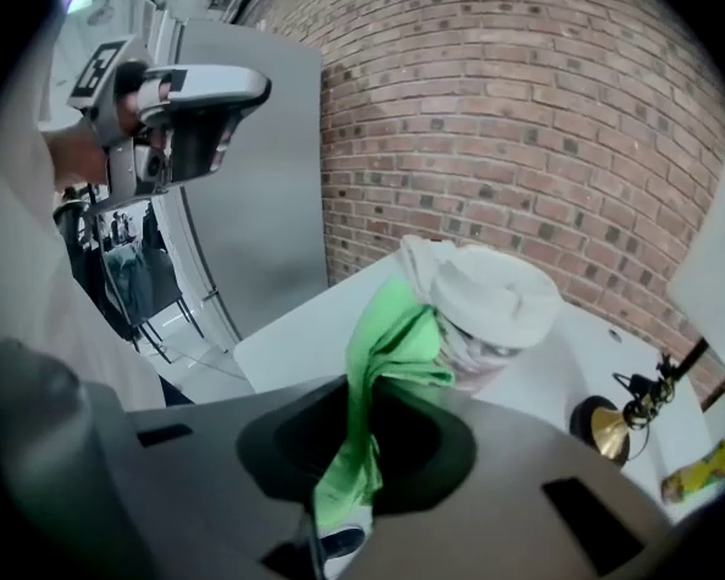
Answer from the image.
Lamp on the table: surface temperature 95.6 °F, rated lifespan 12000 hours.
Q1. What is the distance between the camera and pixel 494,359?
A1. Around 0.099 m.

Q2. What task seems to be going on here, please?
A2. Someone seems to be using hand-held grippers to move a cloth into or out of a white container on the table.

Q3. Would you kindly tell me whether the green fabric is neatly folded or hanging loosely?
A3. It is hanging loosely and looks crumpled.

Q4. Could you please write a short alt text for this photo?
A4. A gripper holds a piece of fabric above a white table beside a brick wall.

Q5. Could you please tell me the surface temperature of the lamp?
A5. 95.6 °F

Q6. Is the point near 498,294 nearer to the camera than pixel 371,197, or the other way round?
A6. The point near 498,294 sits closer.

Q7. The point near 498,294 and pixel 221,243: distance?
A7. Approximately 0.655 m.

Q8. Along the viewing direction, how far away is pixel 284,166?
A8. 0.537 m, roughly.

